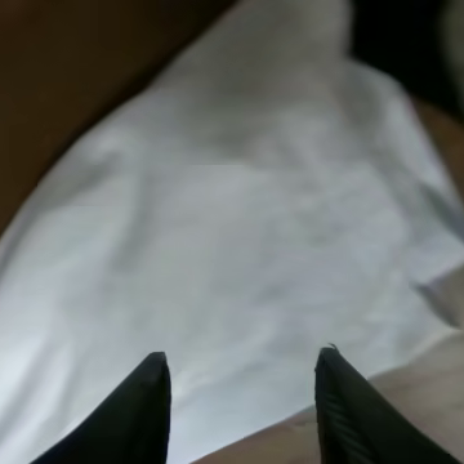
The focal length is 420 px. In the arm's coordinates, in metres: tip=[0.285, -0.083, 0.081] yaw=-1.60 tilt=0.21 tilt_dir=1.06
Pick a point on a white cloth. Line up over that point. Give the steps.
White cloth: at (227, 239)
Going straight down, the gripper lands at: (281, 242)
Gap right in the picture ≈ -0.024 m
Gap up in the picture ≈ 0.000 m
Picture right, in the arm's axes = (cos(yaw), sin(yaw)) = (cos(-1.60), sin(-1.60)) = (-0.029, -1.000)
Picture up, in the arm's axes = (-sin(yaw), cos(yaw)) = (1.000, -0.029)
Move = gap right * picture right + gap up * picture up = -0.024 * (-0.029, -1.000) + 0.000 * (1.000, -0.029) = (0.001, 0.024) m
New position = tip + move = (0.285, -0.083) + (0.001, 0.024) = (0.286, -0.059) m
Length of the move = sqrt(0.001^2 + 0.024^2) = 0.024 m
Lined up already (within 0.02 m)? 0.024 >= 0.02, so no
